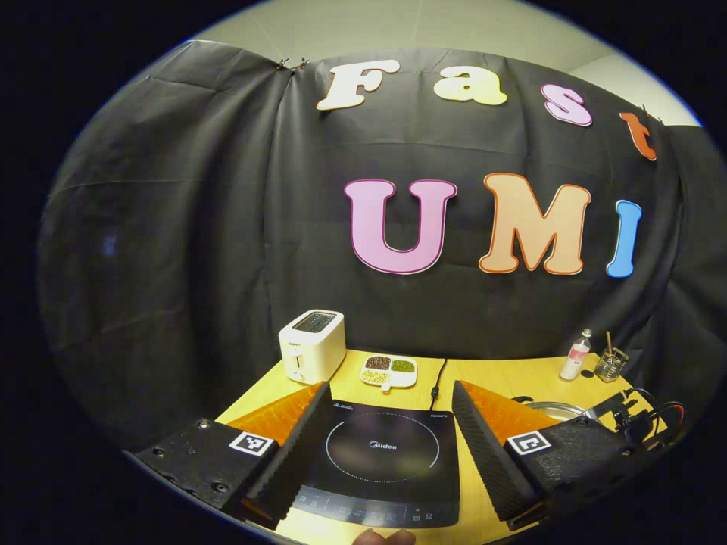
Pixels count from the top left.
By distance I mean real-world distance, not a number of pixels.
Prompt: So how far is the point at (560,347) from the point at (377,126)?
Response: approx. 100.7 centimeters

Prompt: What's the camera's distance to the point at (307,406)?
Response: approx. 11.1 centimeters

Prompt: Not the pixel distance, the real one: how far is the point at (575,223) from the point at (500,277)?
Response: approx. 30.4 centimeters

